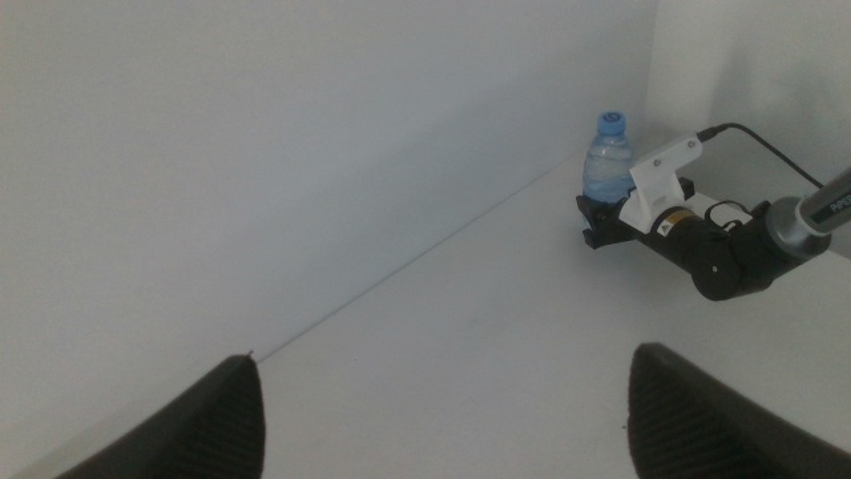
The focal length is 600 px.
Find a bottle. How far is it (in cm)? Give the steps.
Location: (607, 178)
Edges: (607, 203), (612, 111)
Apparent size = √((612 − 607)² + (203 − 111)²) = 92 px
Real size ≈ 11.2 cm
Depth = focal length × real size / apparent size = 600 × 11.2 / 92 = 73.0 cm
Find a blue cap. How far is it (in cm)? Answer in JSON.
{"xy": [613, 120], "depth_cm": 70.3}
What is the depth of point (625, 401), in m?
0.617
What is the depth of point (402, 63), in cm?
64.1
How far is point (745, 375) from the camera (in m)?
0.618
